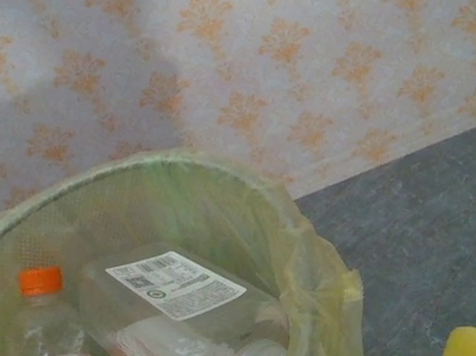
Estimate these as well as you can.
1. If the upended bottle at 47,341 slid a bit leftward in the camera's view, would the room between it and the gripper become larger or smaller?
A. smaller
B. larger
B
2. If the upended bottle at 47,341 were slid sideways to the farther side edge of the photo, which edge would it reach, left or right?
A. right
B. left
A
